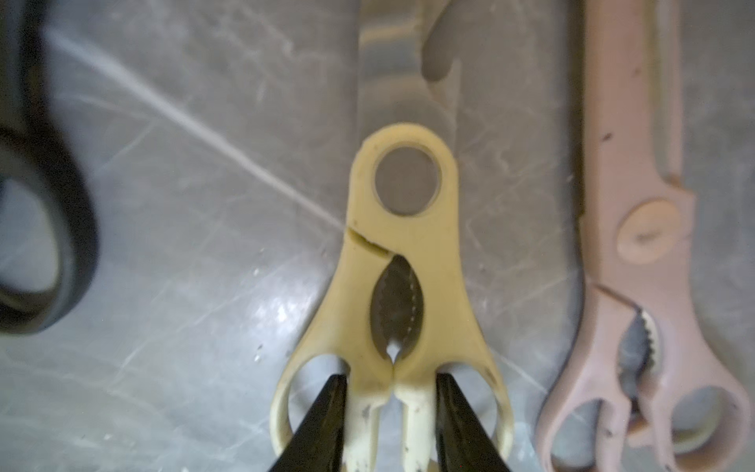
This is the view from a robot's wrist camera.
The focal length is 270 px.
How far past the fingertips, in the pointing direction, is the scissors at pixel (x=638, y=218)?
approx. 0.2 inches
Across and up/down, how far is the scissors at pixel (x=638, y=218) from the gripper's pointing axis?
right 2.7 inches and up 2.3 inches
